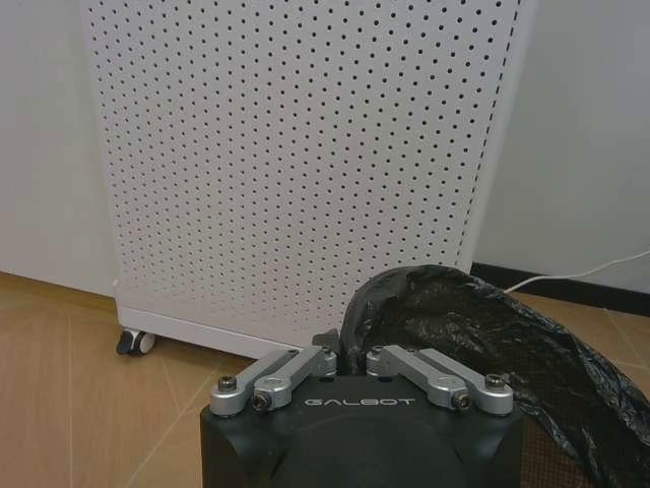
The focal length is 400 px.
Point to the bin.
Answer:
(477, 334)

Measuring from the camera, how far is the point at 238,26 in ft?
1.47

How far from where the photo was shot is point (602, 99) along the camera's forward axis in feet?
2.72

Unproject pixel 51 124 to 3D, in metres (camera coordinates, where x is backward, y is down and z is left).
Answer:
(-0.605, -0.191, 0.425)

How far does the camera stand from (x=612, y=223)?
91.9cm

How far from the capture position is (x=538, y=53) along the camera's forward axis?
827 millimetres

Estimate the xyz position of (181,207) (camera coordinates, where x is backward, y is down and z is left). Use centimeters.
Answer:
(-55.6, -5.8, 20.5)

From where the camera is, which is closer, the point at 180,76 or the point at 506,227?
the point at 180,76

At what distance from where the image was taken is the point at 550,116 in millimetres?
867

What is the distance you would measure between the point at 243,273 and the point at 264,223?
0.294 ft

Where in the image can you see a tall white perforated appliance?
[304,153]

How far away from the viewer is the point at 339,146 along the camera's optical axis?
18.60 inches

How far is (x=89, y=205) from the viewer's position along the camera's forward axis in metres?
0.65

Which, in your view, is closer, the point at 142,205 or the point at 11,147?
the point at 142,205

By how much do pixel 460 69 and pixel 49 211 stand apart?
0.68 m

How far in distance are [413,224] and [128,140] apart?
395mm

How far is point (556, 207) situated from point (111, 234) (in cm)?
94.6

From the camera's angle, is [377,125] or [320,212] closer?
[377,125]

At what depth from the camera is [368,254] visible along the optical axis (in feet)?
1.70
